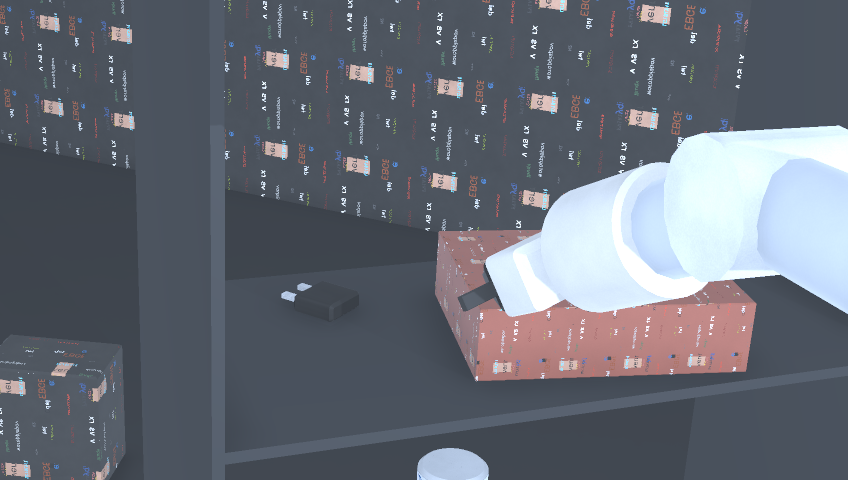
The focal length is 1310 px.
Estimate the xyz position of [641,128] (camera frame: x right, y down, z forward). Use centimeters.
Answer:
(59.1, -30.3, 356.6)

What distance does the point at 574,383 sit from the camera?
3.184 ft

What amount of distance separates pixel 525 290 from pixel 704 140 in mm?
158

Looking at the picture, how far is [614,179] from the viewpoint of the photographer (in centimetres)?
65.3

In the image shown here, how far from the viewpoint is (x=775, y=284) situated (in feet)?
3.85

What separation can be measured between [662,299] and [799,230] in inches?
5.49

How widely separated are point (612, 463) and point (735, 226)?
2227mm

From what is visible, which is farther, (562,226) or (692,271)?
(562,226)

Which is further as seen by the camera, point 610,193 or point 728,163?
point 610,193

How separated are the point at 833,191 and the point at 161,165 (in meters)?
0.55

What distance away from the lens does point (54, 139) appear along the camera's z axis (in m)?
4.42

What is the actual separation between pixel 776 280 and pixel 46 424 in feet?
5.47

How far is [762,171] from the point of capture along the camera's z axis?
54.7cm

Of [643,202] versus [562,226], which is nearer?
[643,202]

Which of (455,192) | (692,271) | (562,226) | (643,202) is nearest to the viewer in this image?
(692,271)

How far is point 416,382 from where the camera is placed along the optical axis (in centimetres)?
95.9

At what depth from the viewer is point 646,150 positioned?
357.9cm

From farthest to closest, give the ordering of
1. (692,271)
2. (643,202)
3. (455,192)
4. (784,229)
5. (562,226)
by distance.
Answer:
(455,192), (562,226), (643,202), (692,271), (784,229)

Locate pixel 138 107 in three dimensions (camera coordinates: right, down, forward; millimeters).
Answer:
(-221, -102, 1015)

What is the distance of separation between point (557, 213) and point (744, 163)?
15.0cm

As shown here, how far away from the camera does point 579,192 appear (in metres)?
0.68

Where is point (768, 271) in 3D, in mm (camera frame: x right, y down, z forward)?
(148, 14, 566)

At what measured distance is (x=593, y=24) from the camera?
3.53m
